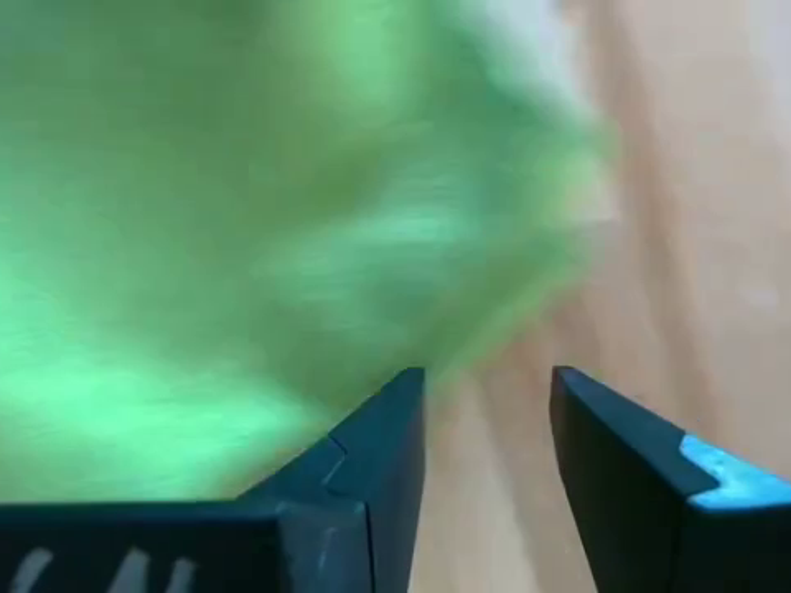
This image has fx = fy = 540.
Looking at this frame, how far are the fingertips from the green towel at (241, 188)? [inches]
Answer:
2.9 inches
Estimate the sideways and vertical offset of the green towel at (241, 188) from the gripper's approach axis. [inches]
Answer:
left 2.2 inches / up 1.4 inches
